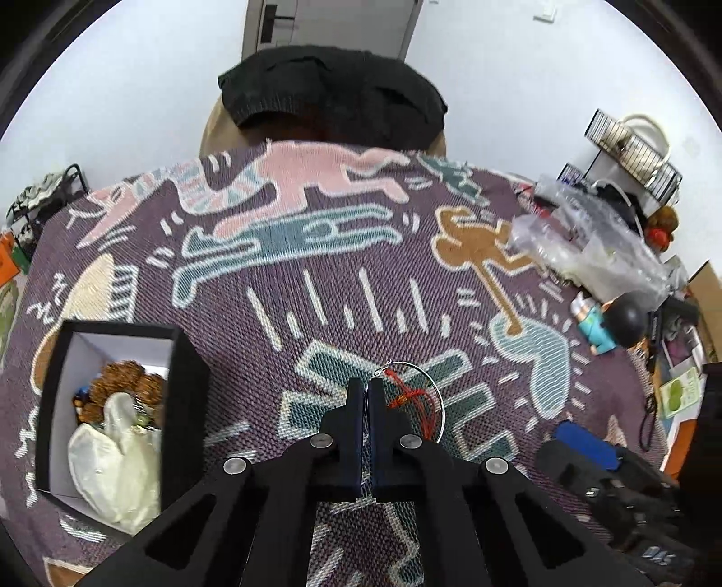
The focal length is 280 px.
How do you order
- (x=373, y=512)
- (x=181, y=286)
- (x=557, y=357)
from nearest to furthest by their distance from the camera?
(x=373, y=512), (x=181, y=286), (x=557, y=357)

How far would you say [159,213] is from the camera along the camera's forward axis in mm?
238

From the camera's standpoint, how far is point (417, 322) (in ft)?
0.73

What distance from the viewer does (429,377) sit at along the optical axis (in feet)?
0.65

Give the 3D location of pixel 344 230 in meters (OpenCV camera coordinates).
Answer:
(-0.018, -0.084, 0.269)

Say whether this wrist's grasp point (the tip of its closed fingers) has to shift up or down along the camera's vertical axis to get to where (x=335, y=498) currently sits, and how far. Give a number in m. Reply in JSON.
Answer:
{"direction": "down", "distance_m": 0.019}

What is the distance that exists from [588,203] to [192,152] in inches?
55.72

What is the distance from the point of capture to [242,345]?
18.3 centimetres

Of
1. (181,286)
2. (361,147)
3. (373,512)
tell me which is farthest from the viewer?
(361,147)

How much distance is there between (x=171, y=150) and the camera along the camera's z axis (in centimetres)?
88.6

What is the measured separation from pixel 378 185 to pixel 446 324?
210 mm

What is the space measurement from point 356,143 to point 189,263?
41.0 centimetres

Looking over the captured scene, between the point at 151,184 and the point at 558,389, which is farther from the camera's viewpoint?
the point at 151,184

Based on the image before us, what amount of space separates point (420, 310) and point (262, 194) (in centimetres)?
21.6

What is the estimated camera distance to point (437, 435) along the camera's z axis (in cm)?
17.4

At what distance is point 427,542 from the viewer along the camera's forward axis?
0.05m

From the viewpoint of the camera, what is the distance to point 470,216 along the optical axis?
34.0 cm

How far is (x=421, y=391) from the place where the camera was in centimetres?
19.1

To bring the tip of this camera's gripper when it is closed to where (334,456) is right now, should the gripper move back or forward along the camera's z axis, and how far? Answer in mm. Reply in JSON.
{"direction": "back", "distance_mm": 54}

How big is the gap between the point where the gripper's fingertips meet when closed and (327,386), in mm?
56

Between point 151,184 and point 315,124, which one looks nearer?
point 151,184

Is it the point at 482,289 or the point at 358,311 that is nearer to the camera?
the point at 358,311

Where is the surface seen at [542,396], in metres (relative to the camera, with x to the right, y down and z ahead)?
(0.162, 0.075, 0.206)

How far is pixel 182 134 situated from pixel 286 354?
1.30 meters

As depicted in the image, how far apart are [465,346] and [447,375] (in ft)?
0.11

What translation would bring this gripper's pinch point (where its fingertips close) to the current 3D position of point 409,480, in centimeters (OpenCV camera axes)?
(1.4, 1.3, -6.2)

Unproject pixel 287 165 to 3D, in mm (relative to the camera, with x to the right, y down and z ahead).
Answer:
(-95, -184, 301)
